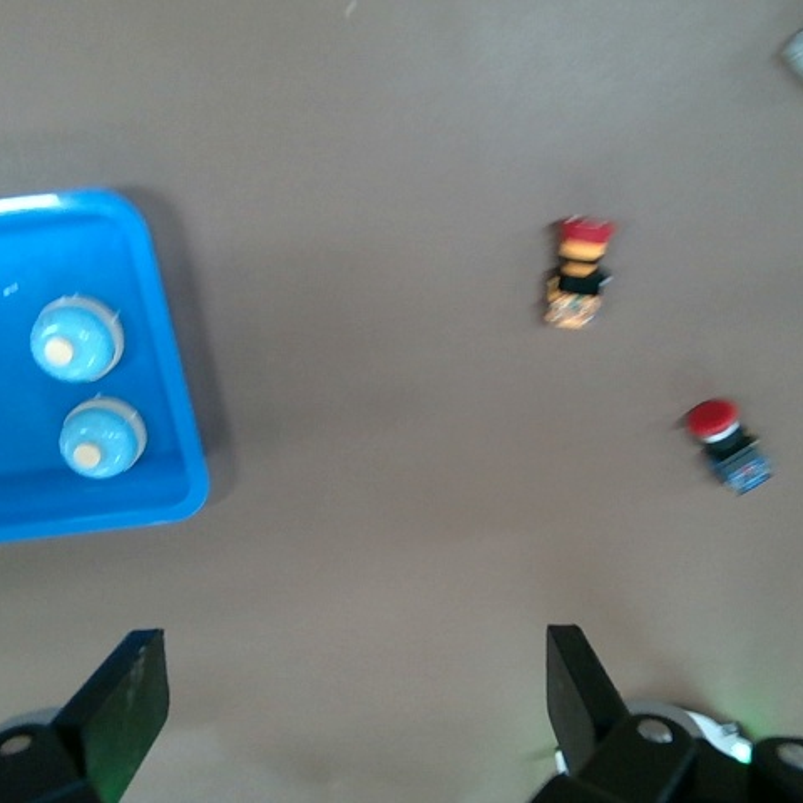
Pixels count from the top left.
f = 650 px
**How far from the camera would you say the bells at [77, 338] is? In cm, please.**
46.5 centimetres

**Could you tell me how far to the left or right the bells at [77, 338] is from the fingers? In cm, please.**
21.8 centimetres left

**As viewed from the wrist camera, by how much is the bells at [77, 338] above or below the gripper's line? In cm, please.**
7.1 centimetres up

